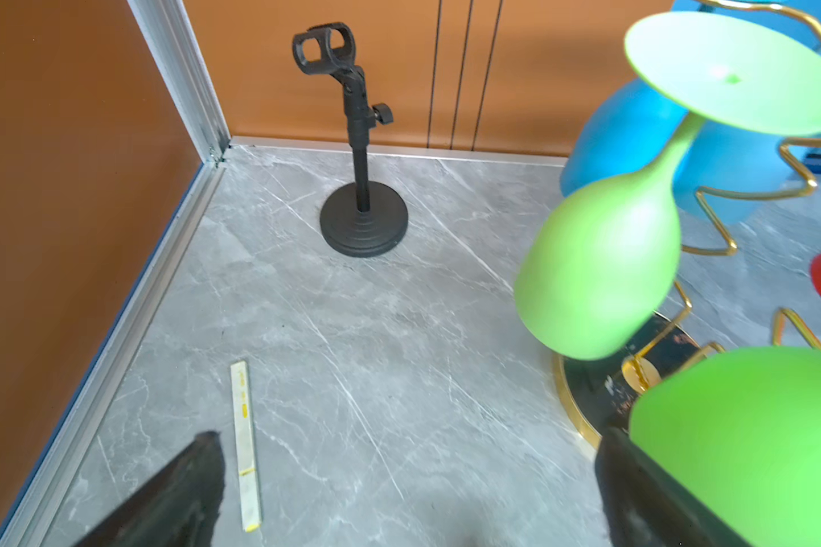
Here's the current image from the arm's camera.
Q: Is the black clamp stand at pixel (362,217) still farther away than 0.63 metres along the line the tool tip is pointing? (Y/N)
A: N.
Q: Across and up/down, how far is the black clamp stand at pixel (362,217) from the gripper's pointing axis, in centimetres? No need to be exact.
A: You'd move 6 centimetres left and 11 centimetres down.
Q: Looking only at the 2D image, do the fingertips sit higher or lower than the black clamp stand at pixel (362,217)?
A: In the 2D image, the fingertips appear lower than the black clamp stand at pixel (362,217).
